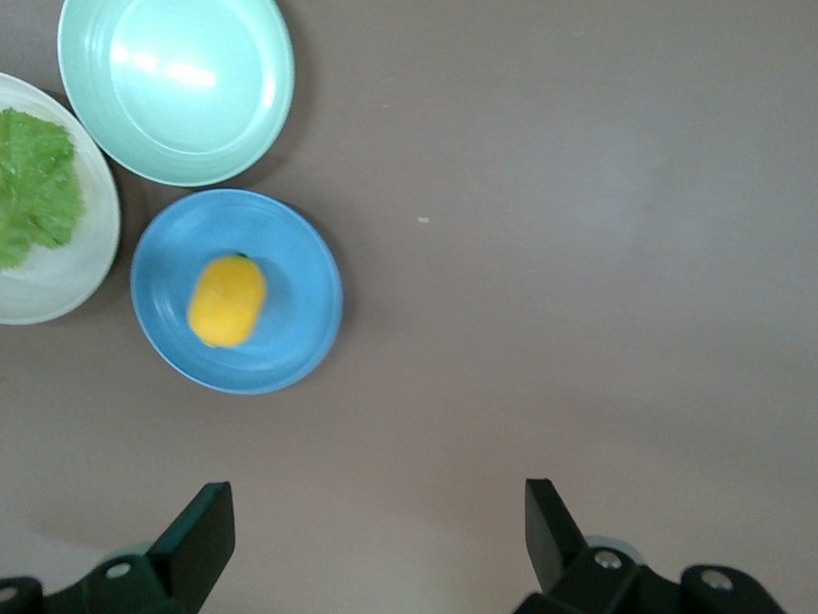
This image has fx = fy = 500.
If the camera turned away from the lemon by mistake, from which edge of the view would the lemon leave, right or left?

left

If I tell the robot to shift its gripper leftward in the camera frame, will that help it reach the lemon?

yes

